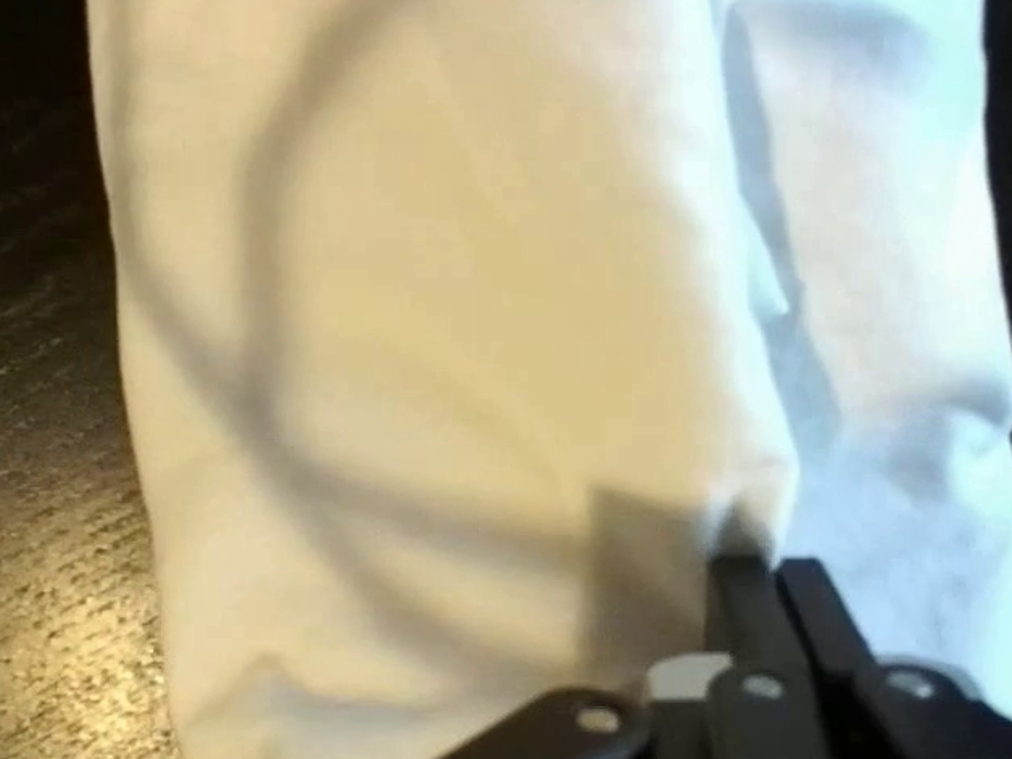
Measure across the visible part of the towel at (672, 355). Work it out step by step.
Actual size ≈ 14.8 cm
Opposite edges: (126, 401), (1006, 328)
Size in pixels = √((1006 − 126)² + (401 − 328)²) = 883 px
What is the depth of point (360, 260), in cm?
18.7
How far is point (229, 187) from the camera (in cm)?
19.0
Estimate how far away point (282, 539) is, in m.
0.19
